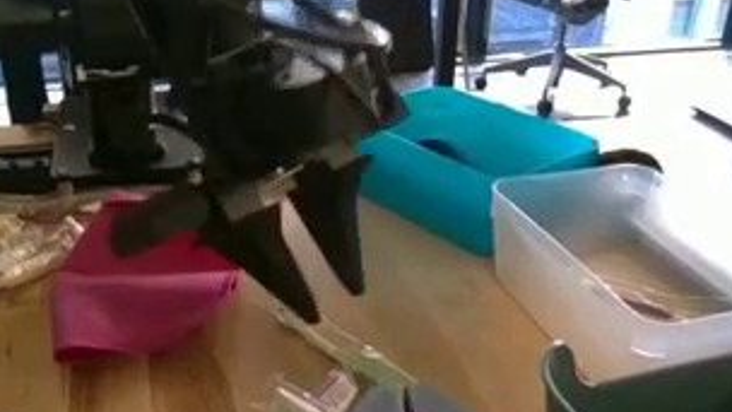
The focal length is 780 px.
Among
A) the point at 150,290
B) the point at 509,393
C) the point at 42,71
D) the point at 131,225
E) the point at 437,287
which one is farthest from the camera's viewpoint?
the point at 42,71

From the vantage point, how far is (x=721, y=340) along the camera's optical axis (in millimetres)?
392

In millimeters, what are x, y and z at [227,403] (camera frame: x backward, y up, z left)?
(-417, -108, 76)

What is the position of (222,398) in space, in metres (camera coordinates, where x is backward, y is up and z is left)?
(-0.419, -0.106, 0.079)

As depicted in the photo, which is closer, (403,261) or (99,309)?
(99,309)

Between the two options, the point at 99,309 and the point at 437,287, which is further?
the point at 437,287

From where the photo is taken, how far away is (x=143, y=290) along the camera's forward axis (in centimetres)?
47.3

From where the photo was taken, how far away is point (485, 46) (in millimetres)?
3697

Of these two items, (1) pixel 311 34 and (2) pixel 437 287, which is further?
(2) pixel 437 287

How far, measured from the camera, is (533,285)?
49.5 cm

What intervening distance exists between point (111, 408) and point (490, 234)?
0.932 feet

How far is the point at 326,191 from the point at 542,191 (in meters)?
0.183

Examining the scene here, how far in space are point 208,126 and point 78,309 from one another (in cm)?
14.7

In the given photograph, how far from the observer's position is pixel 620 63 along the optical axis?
154.85 inches

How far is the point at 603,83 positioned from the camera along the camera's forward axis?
357.4 centimetres

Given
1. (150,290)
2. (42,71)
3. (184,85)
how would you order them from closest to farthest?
(184,85) → (150,290) → (42,71)

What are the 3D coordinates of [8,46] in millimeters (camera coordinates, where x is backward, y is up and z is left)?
(-980, 198, 448)

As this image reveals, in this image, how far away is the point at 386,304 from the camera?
1.684ft

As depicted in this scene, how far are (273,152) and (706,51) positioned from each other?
13.685 ft

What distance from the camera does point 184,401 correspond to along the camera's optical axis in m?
0.416

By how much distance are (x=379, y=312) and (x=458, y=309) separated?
5.2cm

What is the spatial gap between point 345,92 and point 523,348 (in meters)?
0.202

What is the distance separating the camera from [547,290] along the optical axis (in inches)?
18.65
